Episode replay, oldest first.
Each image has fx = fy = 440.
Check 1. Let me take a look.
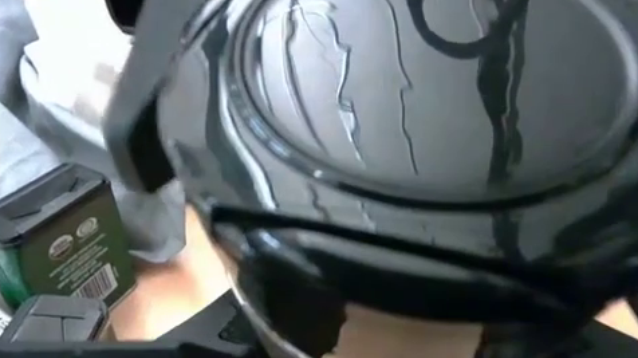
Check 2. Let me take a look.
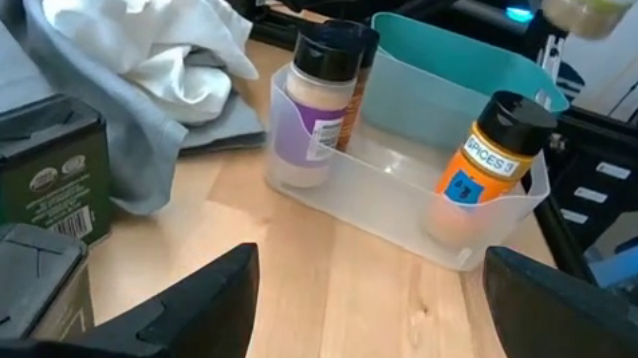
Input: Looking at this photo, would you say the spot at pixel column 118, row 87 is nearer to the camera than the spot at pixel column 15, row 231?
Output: no
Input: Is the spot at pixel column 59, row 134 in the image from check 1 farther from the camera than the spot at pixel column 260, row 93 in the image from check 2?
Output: no
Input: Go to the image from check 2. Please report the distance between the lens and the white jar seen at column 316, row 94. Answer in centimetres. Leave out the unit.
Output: 28.2
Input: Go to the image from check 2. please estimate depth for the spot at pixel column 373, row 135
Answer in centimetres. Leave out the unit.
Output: 42.5
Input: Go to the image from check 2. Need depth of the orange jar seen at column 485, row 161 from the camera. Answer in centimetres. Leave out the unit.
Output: 27.5
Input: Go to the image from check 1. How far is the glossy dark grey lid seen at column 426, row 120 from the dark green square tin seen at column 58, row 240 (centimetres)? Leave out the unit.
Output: 20.8
